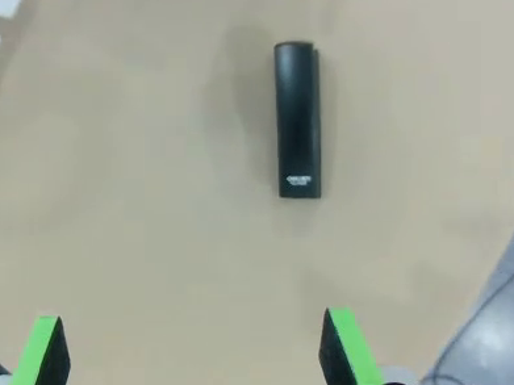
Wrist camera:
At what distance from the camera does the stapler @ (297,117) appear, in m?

0.324 m

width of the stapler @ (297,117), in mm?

31 mm

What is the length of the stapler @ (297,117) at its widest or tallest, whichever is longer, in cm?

11.2 cm

